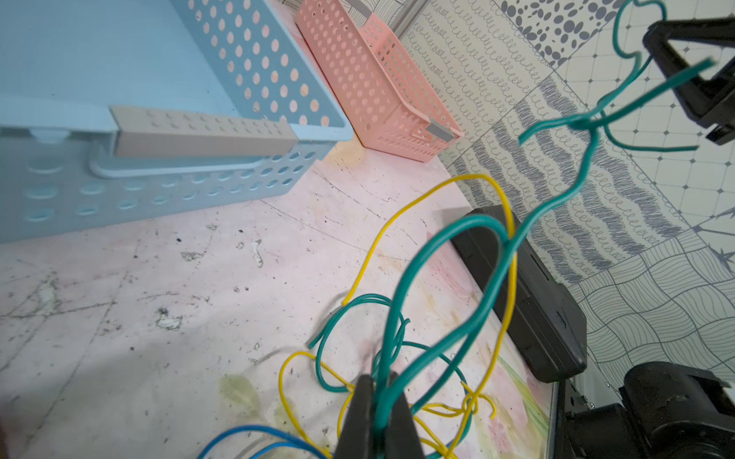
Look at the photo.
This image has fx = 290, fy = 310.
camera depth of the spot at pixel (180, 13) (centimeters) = 28.0
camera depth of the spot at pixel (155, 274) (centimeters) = 15.9
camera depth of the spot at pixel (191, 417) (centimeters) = 13.8
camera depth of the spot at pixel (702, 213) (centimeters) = 46.7
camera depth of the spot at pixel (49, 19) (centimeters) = 19.3
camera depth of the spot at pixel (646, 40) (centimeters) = 23.9
